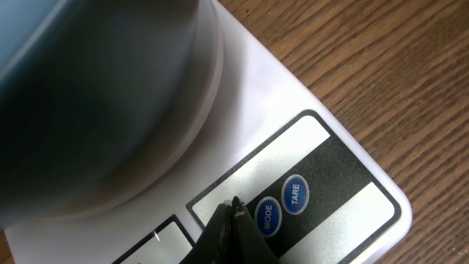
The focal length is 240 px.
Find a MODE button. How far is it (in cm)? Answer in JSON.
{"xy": [267, 215], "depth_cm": 9.6}
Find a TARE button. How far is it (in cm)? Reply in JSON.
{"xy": [294, 193], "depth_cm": 9.6}
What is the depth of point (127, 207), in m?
0.103
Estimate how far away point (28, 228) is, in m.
0.108
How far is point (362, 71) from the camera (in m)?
0.124
